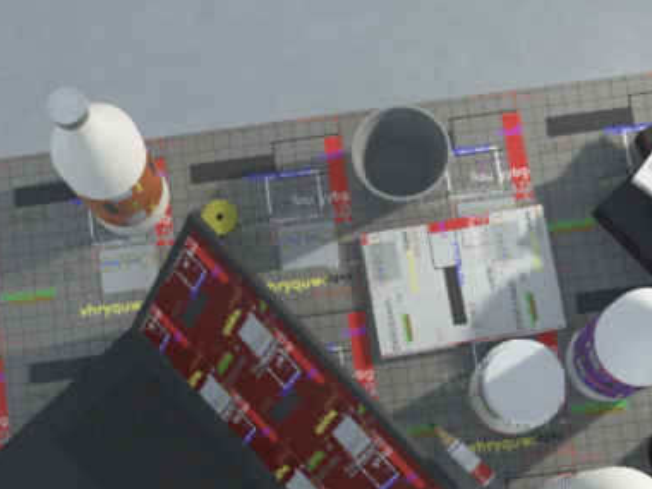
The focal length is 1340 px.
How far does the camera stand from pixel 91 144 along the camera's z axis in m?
1.071

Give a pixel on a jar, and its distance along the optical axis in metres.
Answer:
(517, 386), 1.147 metres

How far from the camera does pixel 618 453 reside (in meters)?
1.250

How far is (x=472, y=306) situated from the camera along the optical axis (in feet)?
4.164

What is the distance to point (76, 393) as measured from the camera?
1.258m

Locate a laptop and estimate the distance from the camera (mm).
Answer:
(211,488), 1237 mm

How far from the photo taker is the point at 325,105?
2078 millimetres

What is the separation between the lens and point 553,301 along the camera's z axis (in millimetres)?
1269

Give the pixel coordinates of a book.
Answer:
(462,282)

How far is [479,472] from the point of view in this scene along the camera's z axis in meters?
1.233
